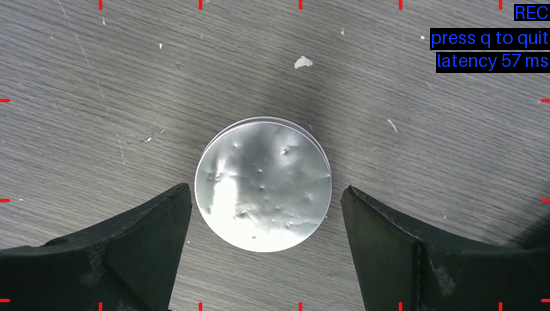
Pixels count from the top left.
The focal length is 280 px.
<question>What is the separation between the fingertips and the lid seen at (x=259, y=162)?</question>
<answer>2.3 cm</answer>
